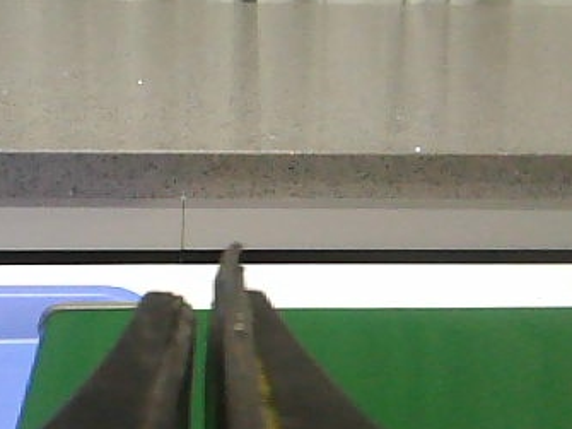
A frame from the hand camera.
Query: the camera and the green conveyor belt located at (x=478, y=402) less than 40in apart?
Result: yes
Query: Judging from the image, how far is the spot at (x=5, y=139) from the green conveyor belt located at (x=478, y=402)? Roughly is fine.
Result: about 16in
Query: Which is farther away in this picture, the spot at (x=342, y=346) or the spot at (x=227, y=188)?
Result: the spot at (x=227, y=188)
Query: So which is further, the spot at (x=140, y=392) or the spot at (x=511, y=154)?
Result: the spot at (x=511, y=154)
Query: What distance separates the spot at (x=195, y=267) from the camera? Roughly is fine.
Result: about 26in
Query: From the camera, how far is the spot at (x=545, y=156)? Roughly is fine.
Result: about 26in
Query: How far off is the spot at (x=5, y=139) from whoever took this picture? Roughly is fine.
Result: about 25in
